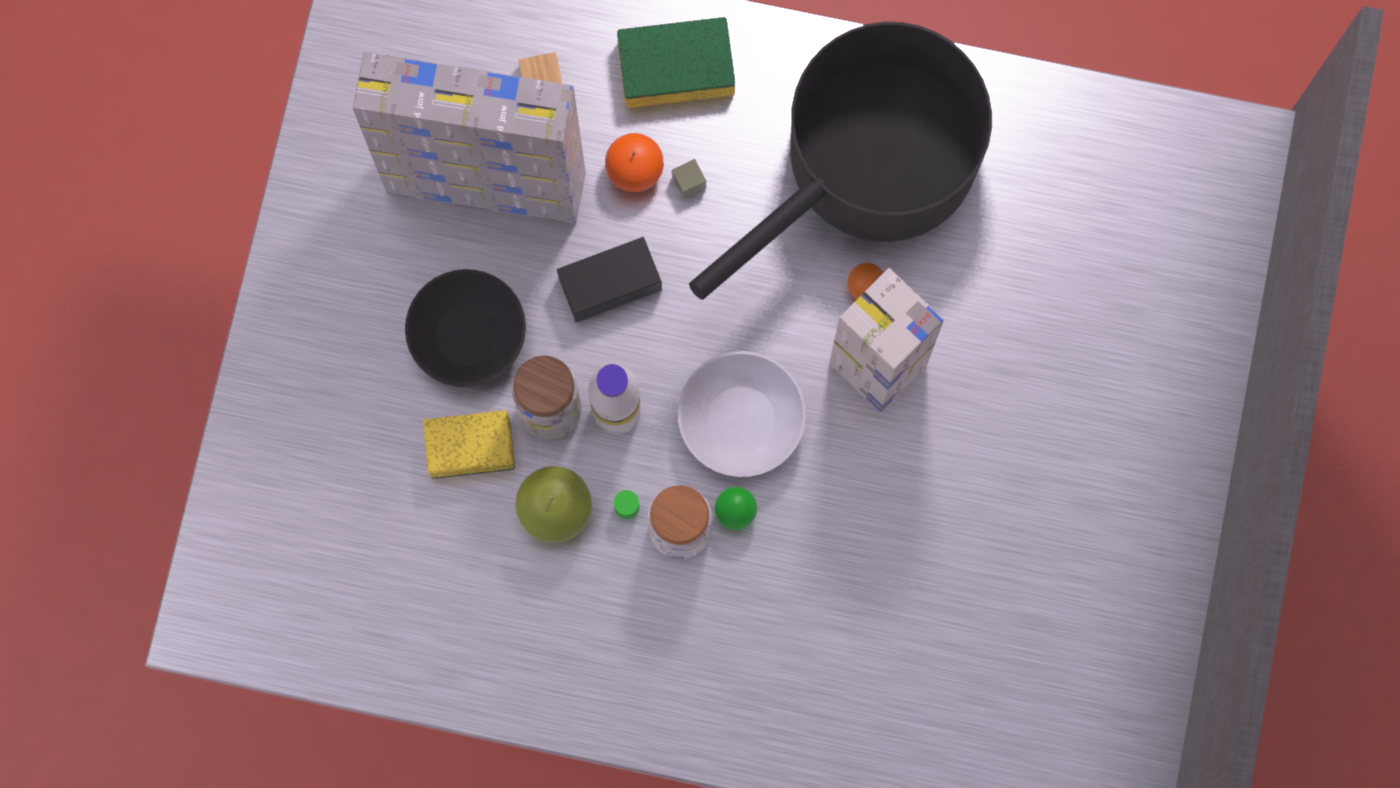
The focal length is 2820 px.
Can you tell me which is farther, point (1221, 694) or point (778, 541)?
point (778, 541)

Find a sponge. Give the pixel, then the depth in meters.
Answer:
(676,62), 2.887 meters

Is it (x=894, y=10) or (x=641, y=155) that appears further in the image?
(x=894, y=10)

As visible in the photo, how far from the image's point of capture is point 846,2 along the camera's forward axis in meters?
3.64

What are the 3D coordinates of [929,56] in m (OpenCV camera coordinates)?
(0.234, -0.344, 2.874)

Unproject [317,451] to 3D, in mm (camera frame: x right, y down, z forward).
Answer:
(-385, 58, 2844)

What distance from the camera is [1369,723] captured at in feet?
11.34

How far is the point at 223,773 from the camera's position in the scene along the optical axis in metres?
3.44

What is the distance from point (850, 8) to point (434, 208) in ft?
3.05

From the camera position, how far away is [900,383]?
9.147 ft

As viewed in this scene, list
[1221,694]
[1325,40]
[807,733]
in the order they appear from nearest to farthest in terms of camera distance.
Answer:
[1221,694] < [807,733] < [1325,40]

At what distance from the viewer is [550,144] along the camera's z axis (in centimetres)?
261.9

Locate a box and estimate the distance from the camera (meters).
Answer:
(609, 279), 2.840 meters

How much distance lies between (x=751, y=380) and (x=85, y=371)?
1076 millimetres

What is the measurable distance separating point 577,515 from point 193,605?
39.7 centimetres

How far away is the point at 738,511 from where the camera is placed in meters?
2.79

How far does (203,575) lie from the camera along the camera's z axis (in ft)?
9.25

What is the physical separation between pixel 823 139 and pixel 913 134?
0.09 m

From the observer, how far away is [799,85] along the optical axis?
280.1 centimetres
